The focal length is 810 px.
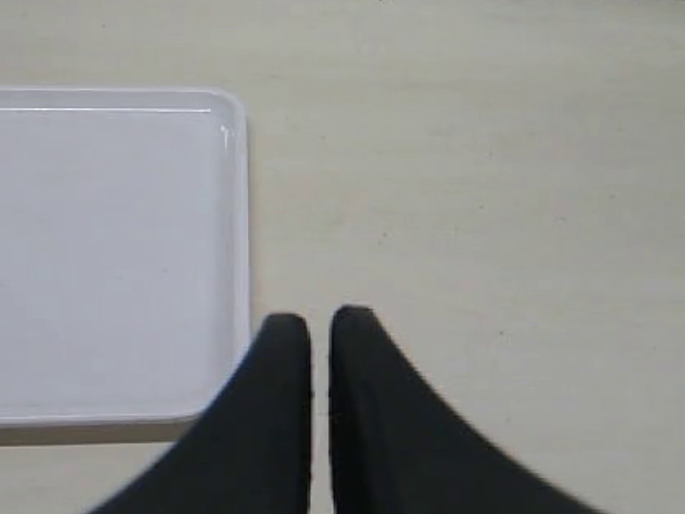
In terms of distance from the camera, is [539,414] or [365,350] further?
[539,414]

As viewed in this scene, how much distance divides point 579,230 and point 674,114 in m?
0.169

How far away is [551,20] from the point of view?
67.8 cm

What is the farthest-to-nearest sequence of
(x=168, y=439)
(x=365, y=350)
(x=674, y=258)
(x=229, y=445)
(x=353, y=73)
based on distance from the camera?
(x=353, y=73), (x=674, y=258), (x=168, y=439), (x=365, y=350), (x=229, y=445)

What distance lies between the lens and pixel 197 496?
69 millimetres

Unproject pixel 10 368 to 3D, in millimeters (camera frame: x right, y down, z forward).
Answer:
(-143, 48, 349)

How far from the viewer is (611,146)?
53.2 cm

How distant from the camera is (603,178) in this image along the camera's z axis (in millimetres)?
502

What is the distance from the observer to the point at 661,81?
0.608 m

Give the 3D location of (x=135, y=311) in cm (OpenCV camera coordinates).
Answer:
(-9.8, 2.6, 38.1)

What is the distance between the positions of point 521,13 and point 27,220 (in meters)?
0.455

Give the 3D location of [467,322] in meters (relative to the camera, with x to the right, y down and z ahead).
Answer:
(0.059, 0.031, 0.398)

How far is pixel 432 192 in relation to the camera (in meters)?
0.475

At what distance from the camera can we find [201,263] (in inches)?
16.11

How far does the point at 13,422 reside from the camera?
1.058 ft

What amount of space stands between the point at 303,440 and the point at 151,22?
0.589 metres

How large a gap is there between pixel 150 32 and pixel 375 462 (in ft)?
1.908

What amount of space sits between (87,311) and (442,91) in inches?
12.08

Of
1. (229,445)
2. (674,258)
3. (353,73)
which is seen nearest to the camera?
(229,445)

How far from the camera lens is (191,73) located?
0.563 metres

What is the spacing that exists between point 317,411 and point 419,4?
2.022ft

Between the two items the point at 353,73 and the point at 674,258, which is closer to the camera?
the point at 674,258

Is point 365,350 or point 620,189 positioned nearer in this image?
point 365,350
